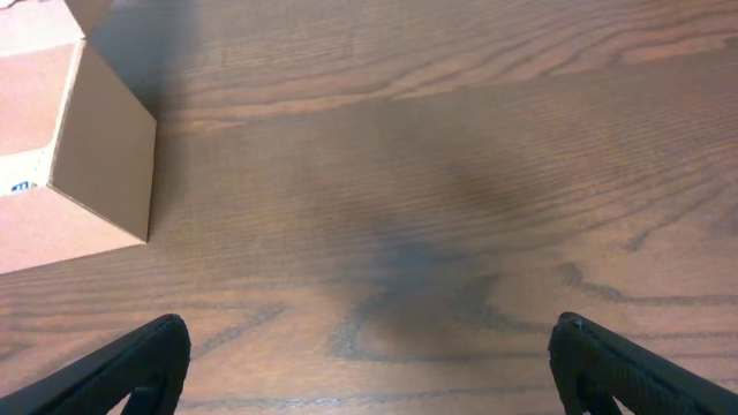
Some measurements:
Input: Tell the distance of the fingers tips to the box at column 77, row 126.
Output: approximately 0.270 m
